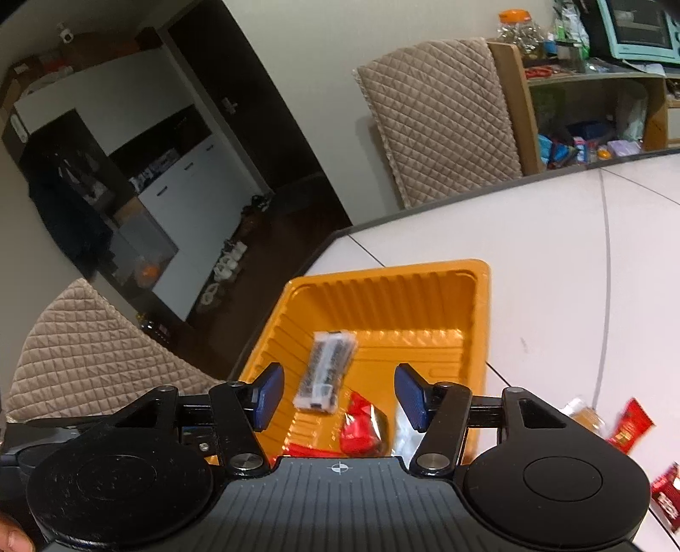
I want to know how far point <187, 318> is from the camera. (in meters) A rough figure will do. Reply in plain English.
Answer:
The camera sees point <187, 318> at a depth of 2.00 meters.
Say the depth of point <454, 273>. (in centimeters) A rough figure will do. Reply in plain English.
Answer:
Point <454, 273> appears at a camera distance of 27 centimeters.
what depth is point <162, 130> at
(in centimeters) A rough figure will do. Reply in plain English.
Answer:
From where the picture was taken, point <162, 130> is about 202 centimeters away.
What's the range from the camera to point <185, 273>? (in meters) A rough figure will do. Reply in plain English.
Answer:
The distance from the camera to point <185, 273> is 2.04 meters.
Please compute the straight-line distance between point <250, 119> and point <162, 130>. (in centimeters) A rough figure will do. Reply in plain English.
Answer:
Point <250, 119> and point <162, 130> are 84 centimeters apart.
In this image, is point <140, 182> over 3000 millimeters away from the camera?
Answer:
No
